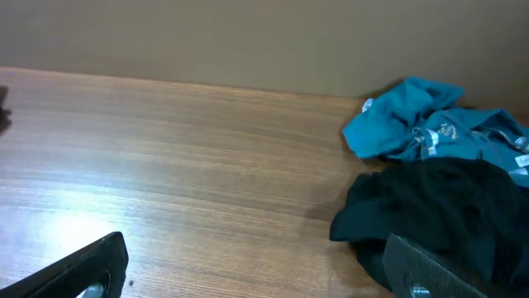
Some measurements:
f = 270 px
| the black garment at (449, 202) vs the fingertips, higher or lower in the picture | higher |
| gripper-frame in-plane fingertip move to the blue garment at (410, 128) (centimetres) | 24.3 right / 8.2 down |
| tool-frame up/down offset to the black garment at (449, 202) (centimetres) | 11.1 down |
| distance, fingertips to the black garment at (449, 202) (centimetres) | 30.1 |
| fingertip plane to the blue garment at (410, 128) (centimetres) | 34.4 |
